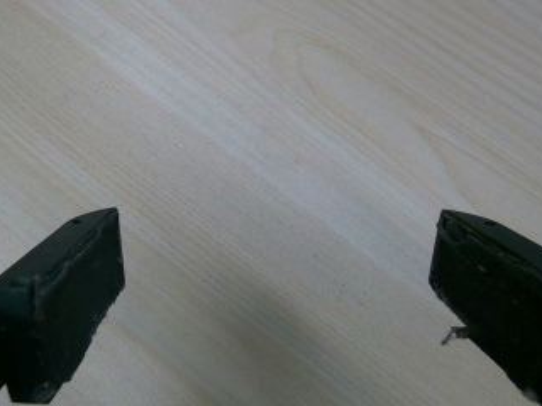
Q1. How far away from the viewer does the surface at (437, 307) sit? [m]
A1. 0.157m

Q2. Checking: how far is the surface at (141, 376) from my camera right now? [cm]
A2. 13.0cm

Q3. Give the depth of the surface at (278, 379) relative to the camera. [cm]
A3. 13.8cm

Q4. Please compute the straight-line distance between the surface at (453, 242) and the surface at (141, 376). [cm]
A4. 11.2cm

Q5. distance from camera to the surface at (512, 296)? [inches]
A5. 2.8in

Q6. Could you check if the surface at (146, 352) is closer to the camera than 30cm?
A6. yes

